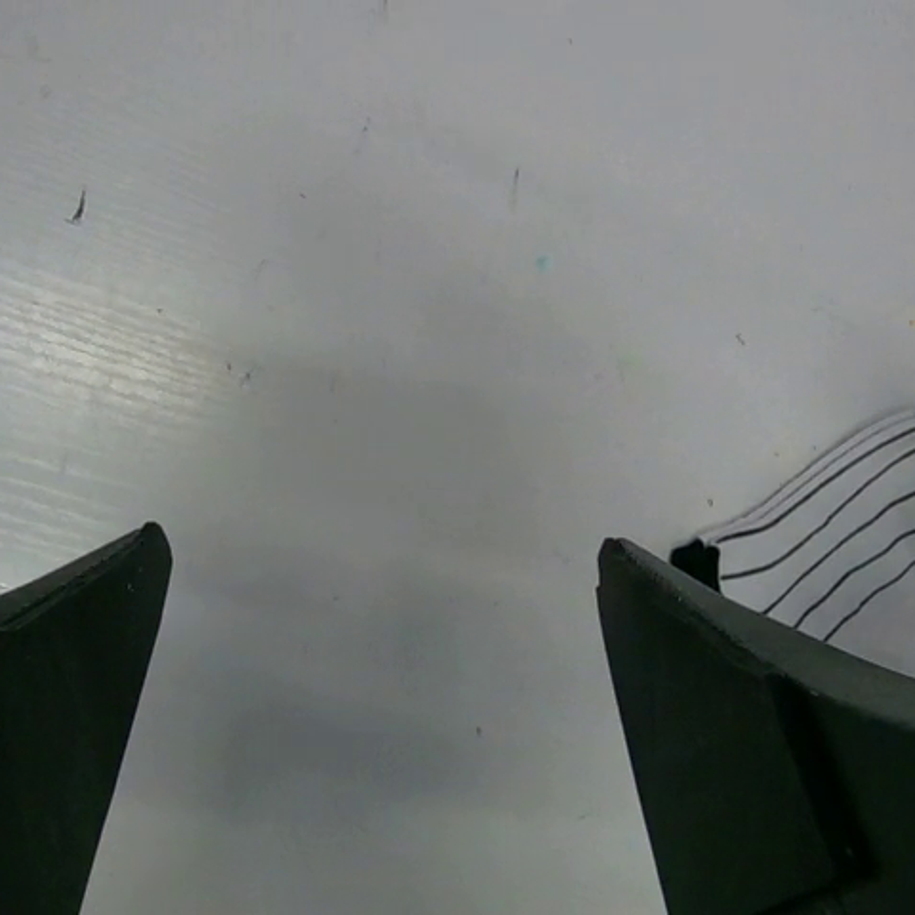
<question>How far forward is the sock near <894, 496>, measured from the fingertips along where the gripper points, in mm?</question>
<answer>140 millimetres</answer>
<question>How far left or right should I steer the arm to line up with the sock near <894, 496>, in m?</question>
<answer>0.242 metres to the right</answer>
